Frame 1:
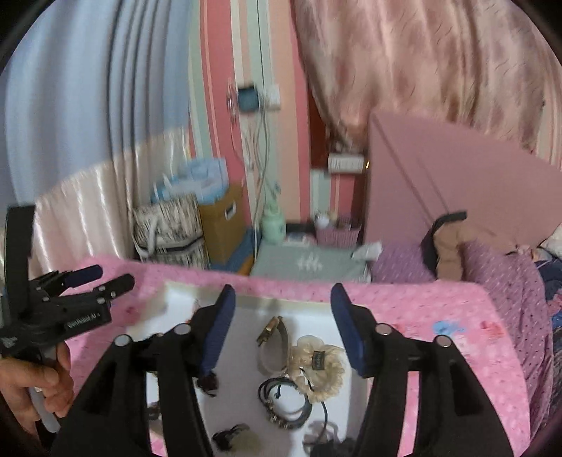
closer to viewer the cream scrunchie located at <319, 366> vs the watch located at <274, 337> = the cream scrunchie
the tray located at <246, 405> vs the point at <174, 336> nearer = the point at <174, 336>
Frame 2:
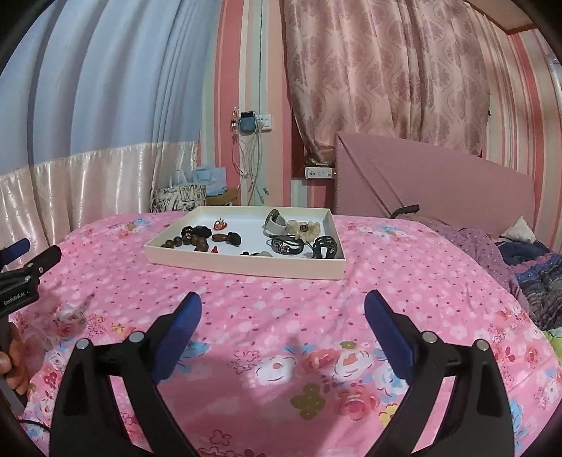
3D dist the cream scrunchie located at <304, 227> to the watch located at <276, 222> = 2.5in
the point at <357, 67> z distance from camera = 34.9in
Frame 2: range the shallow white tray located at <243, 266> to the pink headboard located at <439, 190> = 47.4in
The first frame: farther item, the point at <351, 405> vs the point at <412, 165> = the point at <412, 165>
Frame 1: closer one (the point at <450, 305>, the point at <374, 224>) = the point at <450, 305>
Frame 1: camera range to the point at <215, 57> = 26.3in
